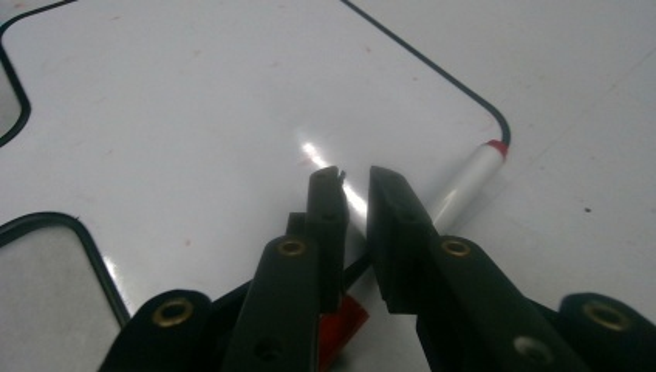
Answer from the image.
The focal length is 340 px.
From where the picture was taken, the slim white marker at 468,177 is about five inches away.
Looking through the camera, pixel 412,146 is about five inches away.
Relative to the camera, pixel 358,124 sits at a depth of six inches.
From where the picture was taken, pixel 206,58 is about six inches away.
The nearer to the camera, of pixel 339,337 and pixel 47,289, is pixel 339,337.
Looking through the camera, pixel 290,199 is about five inches away.
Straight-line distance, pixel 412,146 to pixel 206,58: four inches.
